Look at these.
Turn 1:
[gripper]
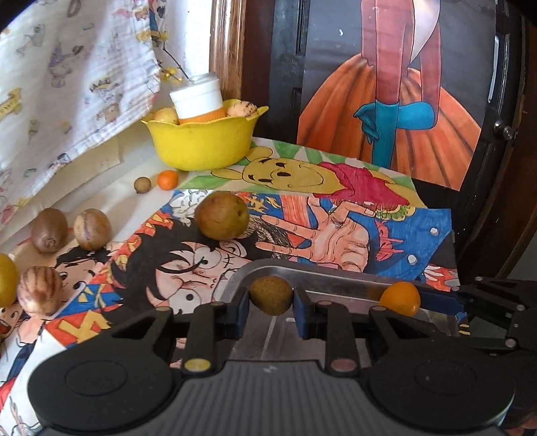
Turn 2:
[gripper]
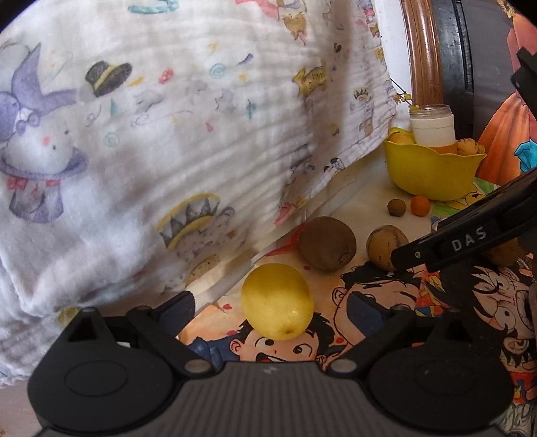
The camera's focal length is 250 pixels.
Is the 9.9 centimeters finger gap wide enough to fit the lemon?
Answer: Yes.
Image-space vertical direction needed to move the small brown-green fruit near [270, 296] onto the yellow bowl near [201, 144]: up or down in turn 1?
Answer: Up.
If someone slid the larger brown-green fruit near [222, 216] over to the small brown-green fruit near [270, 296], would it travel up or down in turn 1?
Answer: Down.
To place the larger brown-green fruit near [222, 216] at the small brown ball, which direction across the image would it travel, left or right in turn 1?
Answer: Left.
